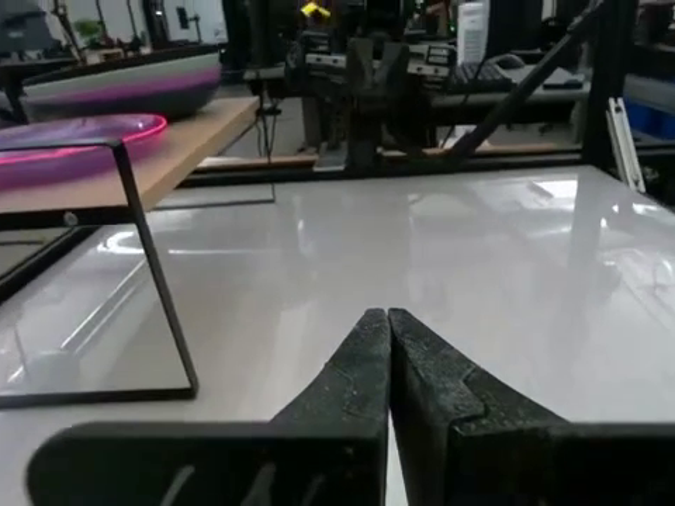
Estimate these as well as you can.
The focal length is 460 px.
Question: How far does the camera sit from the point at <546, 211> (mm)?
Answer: 538

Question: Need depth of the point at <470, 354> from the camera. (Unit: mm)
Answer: 317

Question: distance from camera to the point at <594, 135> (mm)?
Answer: 670

